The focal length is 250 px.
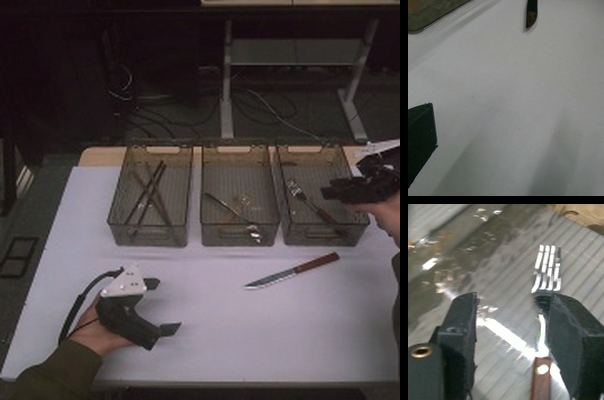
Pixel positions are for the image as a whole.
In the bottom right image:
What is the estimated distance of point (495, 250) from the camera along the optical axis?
21.5 centimetres

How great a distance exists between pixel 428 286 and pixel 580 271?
147 millimetres

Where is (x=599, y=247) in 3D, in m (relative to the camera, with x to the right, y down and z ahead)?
(0.097, -0.057, 0.258)

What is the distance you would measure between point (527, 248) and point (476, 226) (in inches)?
3.18

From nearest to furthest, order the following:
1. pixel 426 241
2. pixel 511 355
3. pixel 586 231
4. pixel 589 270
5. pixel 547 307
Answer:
pixel 426 241, pixel 511 355, pixel 547 307, pixel 589 270, pixel 586 231

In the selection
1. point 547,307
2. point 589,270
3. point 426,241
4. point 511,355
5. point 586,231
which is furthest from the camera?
point 586,231

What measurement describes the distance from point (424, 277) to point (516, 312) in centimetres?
8.8

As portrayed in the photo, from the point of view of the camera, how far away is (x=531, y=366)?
7.82 inches

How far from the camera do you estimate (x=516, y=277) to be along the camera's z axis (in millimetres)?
240

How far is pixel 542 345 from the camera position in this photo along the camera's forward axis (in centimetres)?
20.5

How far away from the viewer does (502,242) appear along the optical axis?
8.50 inches

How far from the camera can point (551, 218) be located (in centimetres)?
26.6

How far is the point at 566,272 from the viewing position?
24.3cm

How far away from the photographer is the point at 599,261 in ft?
0.81

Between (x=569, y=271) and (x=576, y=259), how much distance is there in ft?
0.05

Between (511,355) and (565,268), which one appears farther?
(565,268)

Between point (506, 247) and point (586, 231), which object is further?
point (586, 231)

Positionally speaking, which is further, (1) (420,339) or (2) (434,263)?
(1) (420,339)

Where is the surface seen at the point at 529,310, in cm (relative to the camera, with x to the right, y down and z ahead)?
(2.0, 0.7, 22.3)

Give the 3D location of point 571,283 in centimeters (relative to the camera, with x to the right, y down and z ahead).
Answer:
(6.2, -1.8, 23.6)

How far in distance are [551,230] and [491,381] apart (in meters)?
0.17

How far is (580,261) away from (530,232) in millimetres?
58

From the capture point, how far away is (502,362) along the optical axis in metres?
0.20
